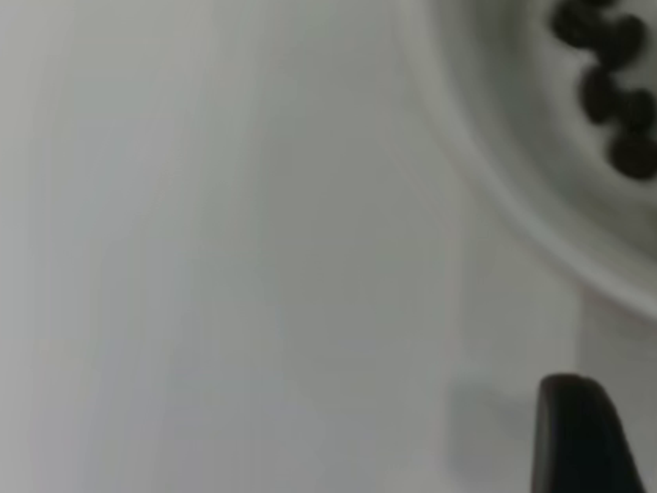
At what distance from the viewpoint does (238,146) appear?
0.776 feet

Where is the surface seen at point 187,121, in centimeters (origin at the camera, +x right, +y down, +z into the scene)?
(-3.5, -3.1, 24.2)

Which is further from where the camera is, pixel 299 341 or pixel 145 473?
pixel 145 473

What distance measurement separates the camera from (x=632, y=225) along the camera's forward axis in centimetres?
19.0

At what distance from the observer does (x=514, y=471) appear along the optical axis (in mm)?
216

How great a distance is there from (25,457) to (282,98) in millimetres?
129

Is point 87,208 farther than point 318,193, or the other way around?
point 87,208

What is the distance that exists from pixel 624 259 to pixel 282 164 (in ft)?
0.296

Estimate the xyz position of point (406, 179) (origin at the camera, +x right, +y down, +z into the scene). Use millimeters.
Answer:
(18, -15, 217)

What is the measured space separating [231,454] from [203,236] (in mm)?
56

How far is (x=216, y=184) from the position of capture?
24.1 cm

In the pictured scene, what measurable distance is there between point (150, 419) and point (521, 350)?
10.3cm

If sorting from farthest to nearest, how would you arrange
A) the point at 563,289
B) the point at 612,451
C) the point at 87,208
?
the point at 87,208
the point at 563,289
the point at 612,451

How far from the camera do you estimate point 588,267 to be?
17.1 cm

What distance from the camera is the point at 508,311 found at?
211 mm

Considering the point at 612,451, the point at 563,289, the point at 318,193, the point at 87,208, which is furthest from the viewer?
the point at 87,208

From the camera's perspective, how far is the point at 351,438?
23.2 centimetres

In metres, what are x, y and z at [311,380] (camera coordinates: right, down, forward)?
(-0.004, 0.033, 0.234)

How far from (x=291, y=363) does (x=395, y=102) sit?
2.71 inches

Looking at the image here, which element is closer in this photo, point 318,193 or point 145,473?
point 318,193

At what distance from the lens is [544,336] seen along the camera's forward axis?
8.22 inches

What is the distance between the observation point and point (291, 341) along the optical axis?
0.235 meters

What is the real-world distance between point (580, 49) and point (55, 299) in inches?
6.03
